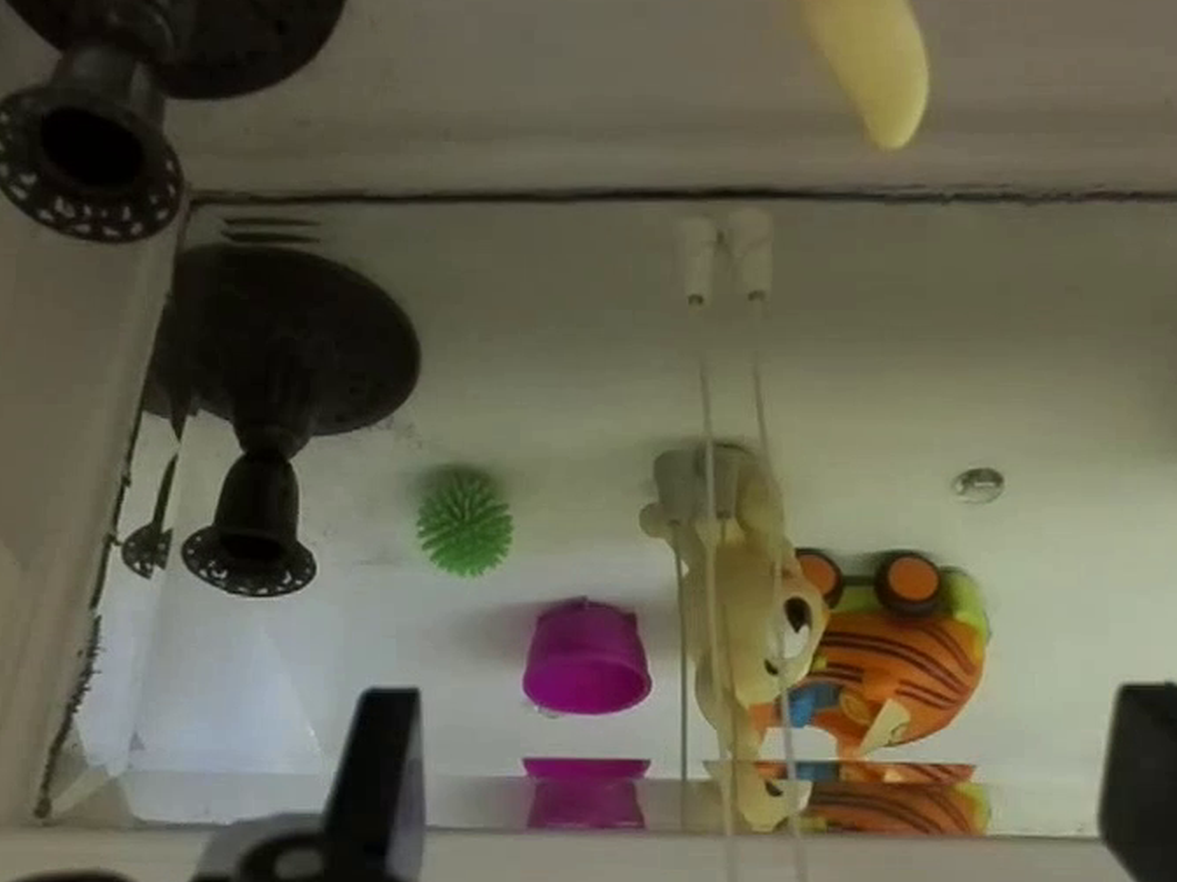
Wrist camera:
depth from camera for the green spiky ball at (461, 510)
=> 490mm.
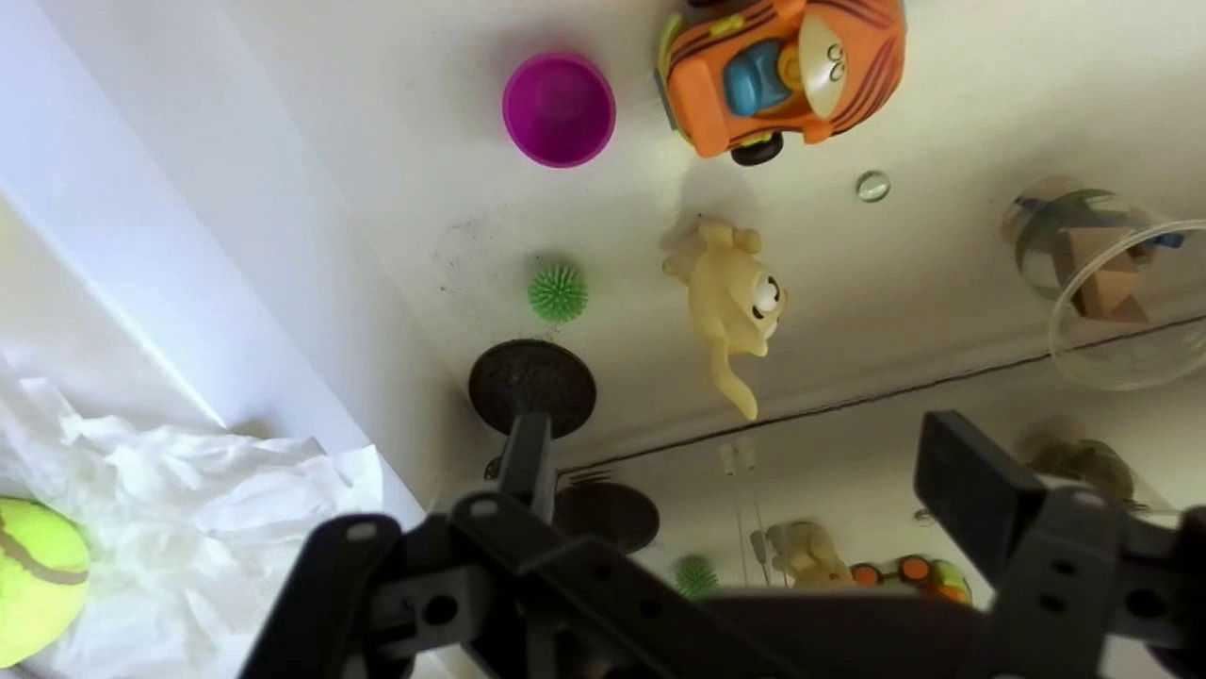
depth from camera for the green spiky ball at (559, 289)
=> 425mm.
